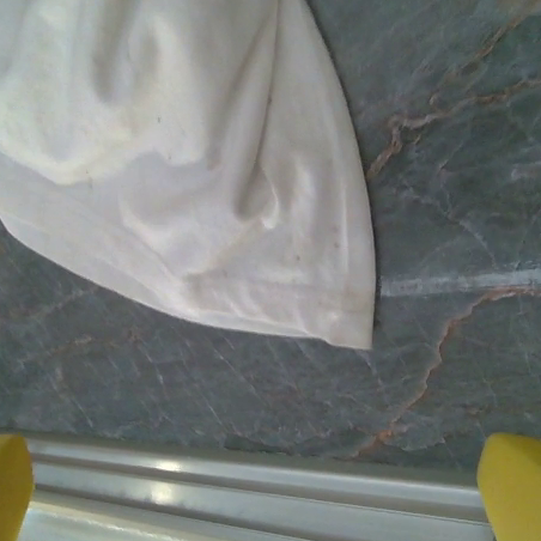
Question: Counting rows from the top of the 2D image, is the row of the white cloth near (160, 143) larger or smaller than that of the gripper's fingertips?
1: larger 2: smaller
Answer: 2

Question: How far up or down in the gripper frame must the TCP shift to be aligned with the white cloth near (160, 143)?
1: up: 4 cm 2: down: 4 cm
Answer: 1

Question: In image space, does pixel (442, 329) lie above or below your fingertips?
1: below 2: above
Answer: 2

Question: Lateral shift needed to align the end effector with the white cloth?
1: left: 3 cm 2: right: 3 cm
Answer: 1

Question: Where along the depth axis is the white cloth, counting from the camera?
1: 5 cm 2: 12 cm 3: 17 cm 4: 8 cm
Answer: 3

